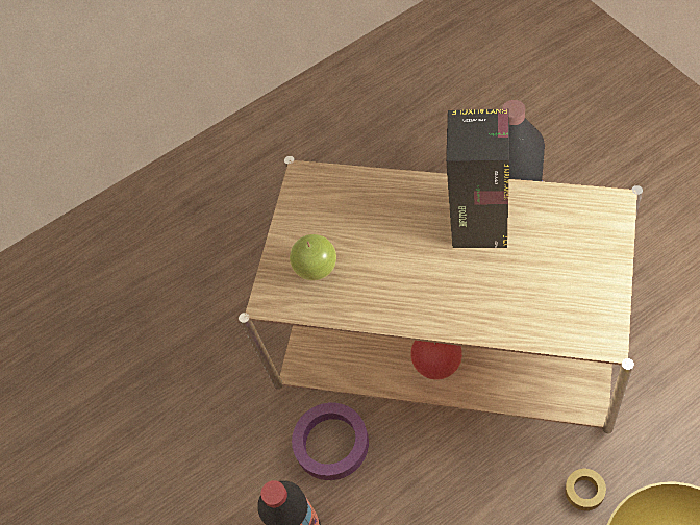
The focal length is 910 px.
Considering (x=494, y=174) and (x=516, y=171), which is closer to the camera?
(x=494, y=174)

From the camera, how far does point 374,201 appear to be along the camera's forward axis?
1.26 metres

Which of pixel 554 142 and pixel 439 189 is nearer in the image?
pixel 439 189

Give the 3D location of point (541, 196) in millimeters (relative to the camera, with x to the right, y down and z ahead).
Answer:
(259, -89, 1225)

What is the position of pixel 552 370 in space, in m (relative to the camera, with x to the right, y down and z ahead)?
(0.297, 0.158, 1.327)

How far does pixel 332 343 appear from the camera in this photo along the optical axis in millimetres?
1399

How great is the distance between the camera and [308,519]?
1186 millimetres

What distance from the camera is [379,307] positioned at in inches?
46.12

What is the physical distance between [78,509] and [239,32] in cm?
171.1

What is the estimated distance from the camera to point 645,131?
5.012 feet

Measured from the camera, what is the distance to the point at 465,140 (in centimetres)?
104.9

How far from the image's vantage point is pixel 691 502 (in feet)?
3.87

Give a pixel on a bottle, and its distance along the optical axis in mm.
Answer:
(285, 505), 1133 mm

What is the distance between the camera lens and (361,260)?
121.1cm

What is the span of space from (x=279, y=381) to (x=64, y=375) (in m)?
0.35

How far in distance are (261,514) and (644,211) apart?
2.513 ft

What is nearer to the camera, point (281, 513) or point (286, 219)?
point (281, 513)

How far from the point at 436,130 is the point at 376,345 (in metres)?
0.42
